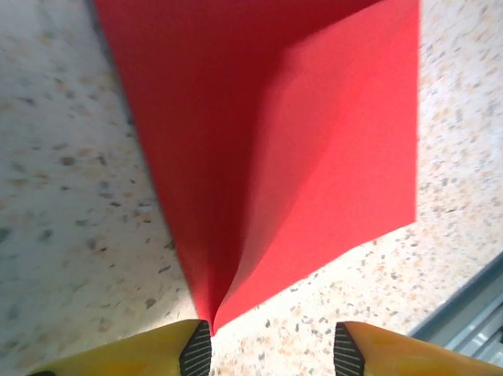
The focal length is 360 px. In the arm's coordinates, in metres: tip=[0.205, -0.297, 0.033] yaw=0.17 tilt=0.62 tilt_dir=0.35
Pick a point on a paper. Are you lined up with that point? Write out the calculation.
Paper: pixel (276, 153)
Spot straight below the gripper: (228, 293)
Error right in the picture ≈ 0.018 m
Error up in the picture ≈ 0.042 m
Picture right, in the arm's axes = (cos(yaw), sin(yaw)) = (cos(0.17), sin(0.17)) = (0.986, 0.169)
Picture up, in the arm's axes = (-sin(yaw), cos(yaw)) = (-0.169, 0.986)
Move = error right · picture right + error up · picture up = 0.018 · (0.986, 0.169) + 0.042 · (-0.169, 0.986) = (0.011, 0.044) m
Goal = tip + move = (0.205, -0.297) + (0.011, 0.044) = (0.216, -0.253) m
Distance to move = √(0.011² + 0.044²) = 0.045 m
Lined up (within 0.02 m)? 0.045 ≥ 0.02, so no
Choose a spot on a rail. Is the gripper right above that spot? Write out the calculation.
Rail: pixel (486, 290)
Spot straight below the gripper: (228, 293)
Error right in the picture ≈ 0.202 m
Error up in the picture ≈ -0.080 m
Picture right, in the arm's axes = (cos(yaw), sin(yaw)) = (cos(0.17), sin(0.17)) = (0.986, 0.169)
Picture up, in the arm's axes = (-sin(yaw), cos(yaw)) = (-0.169, 0.986)
Move = error right · picture right + error up · picture up = 0.202 · (0.986, 0.169) + (-0.080) · (-0.169, 0.986) = (0.213, -0.045) m
Goal = tip + move = (0.205, -0.297) + (0.213, -0.045) = (0.418, -0.342) m
Distance to move = √(0.213² + (-0.045)²) = 0.218 m
Lined up (within 0.02 m)? 0.218 ≥ 0.02, so no
